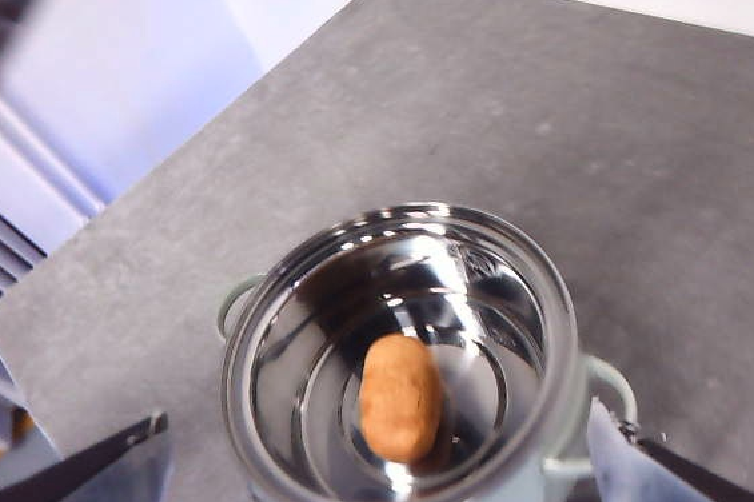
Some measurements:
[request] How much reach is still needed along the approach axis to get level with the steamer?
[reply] 25.1 cm.
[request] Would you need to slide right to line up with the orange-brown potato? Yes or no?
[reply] Yes.
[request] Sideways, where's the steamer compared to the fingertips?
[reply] 10.2 cm left.
